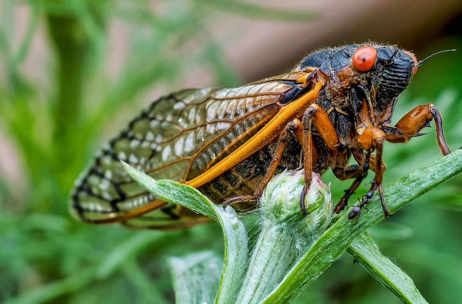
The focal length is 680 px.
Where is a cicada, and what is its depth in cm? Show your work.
Pixel: (261, 137)
Endpoints: (72, 193), (430, 104)
Apparent span = √((430 - 72)² + (193 - 104)²) = 369 px
Physical span ≈ 3.8 cm
Distance from the camera = focal length · physical span / apparent span = 680 · 3.8 / 369 = 7.0 cm
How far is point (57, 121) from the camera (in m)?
0.100
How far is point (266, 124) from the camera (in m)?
0.069
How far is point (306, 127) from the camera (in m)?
0.064
